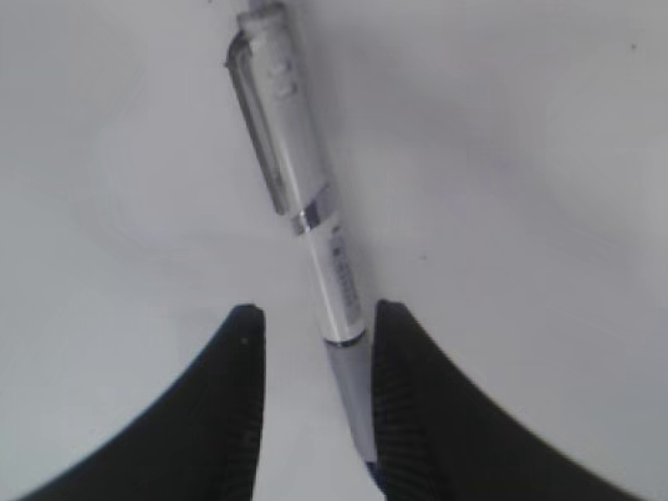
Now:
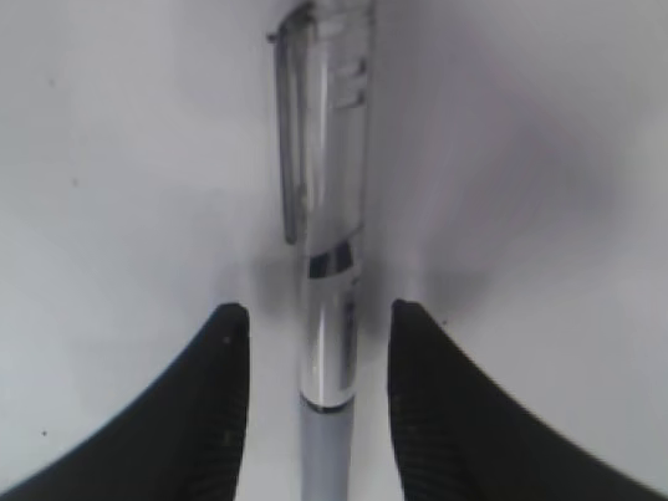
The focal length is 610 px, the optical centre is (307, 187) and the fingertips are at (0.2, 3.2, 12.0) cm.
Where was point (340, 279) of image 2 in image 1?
[320, 230]
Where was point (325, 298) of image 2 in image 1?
[314, 249]
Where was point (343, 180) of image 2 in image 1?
[301, 150]
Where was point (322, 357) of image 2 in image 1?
[327, 299]
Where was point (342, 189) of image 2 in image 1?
[302, 158]
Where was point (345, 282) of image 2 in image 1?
[326, 232]
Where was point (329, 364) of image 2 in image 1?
[334, 305]
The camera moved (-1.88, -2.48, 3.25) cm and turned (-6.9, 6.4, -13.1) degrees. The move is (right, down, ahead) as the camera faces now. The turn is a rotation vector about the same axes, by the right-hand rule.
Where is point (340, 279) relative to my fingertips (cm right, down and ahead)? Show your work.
Same point in image 1: (320, 230)
Lens distortion: small
Without the rotation = (320, 230) rotated by (6.9, -6.4, 13.1) degrees = (251, 151)
Parallax in y = 151 - 279 = -128 px
Pixels from centre = 151 - 187 = -36 px
Depth = (focal length * move down - pixels from centre * move ahead) / parallax = (610 * (-2.48) - (-36) * 3.25) / (-128) = (-1512.8 - (-117)) / (-128) = -1395.8 / (-128) = 10.9 cm
Right of the camera = (x - centre x) * depth / focal length = (340 - 307) * 10.9 / 610 = 0.6 cm
Down from the camera = (y - centre y) * depth / focal length = (279 - 187) * 10.9 / 610 = 1.6 cm
Offset = (right, down, depth) - fingertips = (0.6, 1.6, 10.9) - (0.2, 3.2, 12.0) = (0.4, -1.6, -1.1) cm
Between the fingers? no
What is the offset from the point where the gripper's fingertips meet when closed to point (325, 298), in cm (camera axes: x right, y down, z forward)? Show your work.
Same point in image 1: (314, 249)
Lens distortion: small
Without the rotation = (314, 249) rotated by (6.9, -6.4, 13.1) degrees = (240, 168)
Parallax in y = 168 - 298 = -130 px
Pixels from centre = 168 - 187 = -19 px
Depth = (focal length * move down - pixels from centre * move ahead) / parallax = (610 * (-2.48) - (-19) * 3.25) / (-130) = (-1512.8 - (-61.75)) / (-130) = -1451.05 / (-130) = 11.2 cm
Right of the camera = (x - centre x) * depth / focal length = (325 - 307) * 11.2 / 610 = 0.3 cm
Down from the camera = (y - centre y) * depth / focal length = (298 - 187) * 11.2 / 610 = 2.0 cm
Offset = (right, down, depth) - fingertips = (0.3, 2.0, 11.2) - (0.2, 3.2, 12.0) = (0.1, -1.2, -0.8) cm
Between the fingers? maybe
